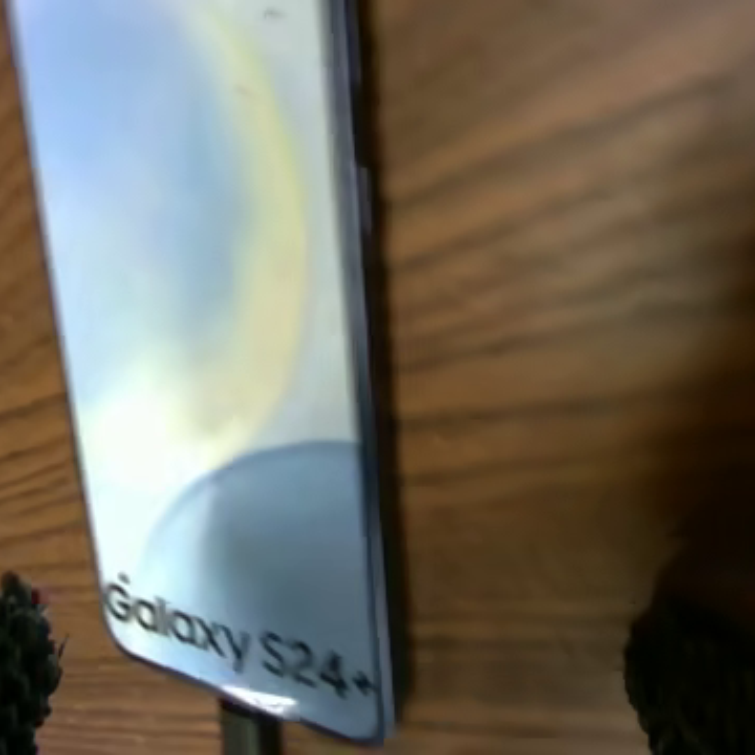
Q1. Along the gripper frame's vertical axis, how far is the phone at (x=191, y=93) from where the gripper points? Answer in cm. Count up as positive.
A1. 6.7

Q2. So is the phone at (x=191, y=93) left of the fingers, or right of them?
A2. left

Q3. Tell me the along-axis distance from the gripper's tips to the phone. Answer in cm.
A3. 4.7

